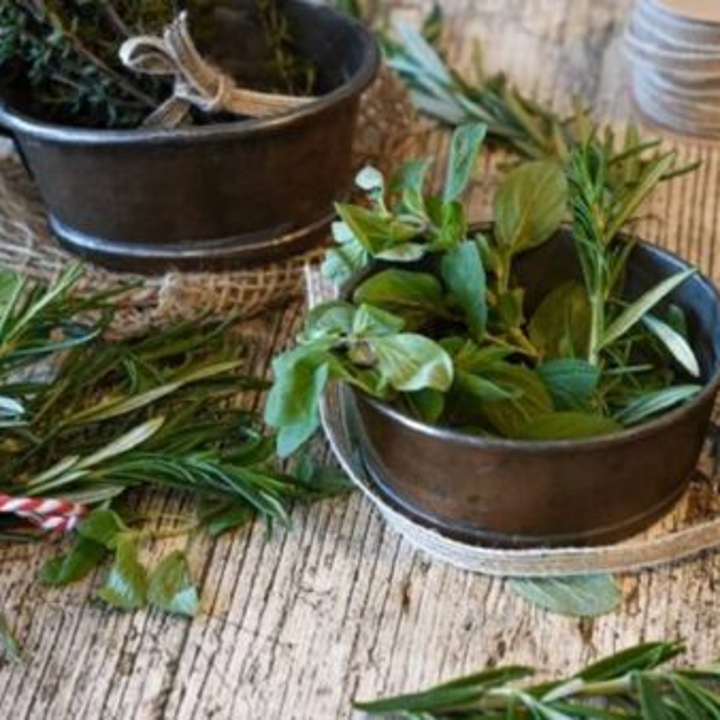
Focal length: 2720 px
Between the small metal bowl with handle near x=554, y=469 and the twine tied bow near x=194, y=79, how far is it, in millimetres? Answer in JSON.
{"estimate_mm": 195}
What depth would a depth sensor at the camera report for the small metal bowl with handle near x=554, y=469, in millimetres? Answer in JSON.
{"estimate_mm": 784}
